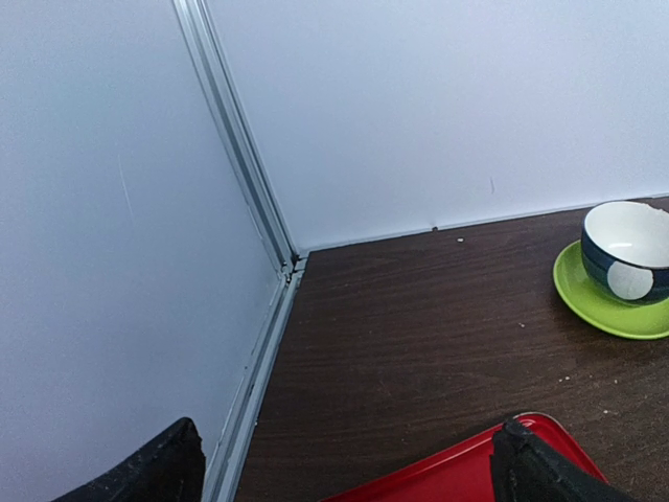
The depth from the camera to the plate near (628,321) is 0.232 meters.
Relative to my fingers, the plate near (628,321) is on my right.
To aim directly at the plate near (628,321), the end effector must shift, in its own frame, down.
